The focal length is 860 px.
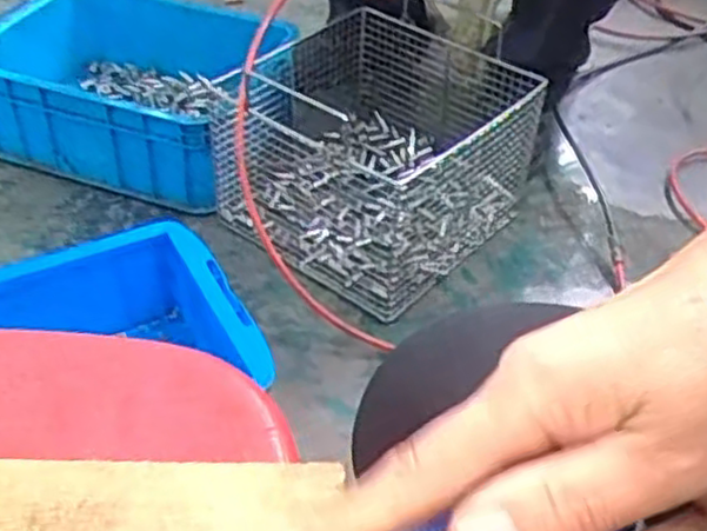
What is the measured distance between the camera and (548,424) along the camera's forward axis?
206 mm

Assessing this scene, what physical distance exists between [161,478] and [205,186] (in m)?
0.925

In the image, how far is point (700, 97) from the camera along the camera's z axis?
1.446 meters

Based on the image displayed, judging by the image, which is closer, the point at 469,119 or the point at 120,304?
the point at 120,304

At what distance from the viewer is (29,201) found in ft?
4.051

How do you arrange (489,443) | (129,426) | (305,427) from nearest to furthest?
(489,443) < (129,426) < (305,427)

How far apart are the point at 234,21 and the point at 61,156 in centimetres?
33.0

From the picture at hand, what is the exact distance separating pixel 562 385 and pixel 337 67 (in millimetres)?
1051

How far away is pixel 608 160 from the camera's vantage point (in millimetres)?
1291

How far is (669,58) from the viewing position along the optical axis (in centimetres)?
155.7

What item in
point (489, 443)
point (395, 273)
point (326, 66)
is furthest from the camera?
point (326, 66)

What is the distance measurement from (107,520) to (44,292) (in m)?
0.712

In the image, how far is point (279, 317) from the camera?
1038 millimetres

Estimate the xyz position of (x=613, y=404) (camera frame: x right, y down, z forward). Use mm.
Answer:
(61, 33, 201)

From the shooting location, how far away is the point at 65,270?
0.912 meters

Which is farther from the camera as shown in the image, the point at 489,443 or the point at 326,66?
the point at 326,66

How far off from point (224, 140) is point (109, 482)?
33.42 inches

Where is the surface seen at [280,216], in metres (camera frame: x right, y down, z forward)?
(-0.097, -0.065, 1.133)

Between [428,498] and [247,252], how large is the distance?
0.930 meters

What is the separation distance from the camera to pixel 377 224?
115.2cm

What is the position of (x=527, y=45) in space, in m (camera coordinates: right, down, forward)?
(0.233, -0.295, 1.165)

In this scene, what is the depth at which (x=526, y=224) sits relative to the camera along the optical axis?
118.4 centimetres

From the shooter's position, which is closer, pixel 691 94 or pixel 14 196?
pixel 14 196
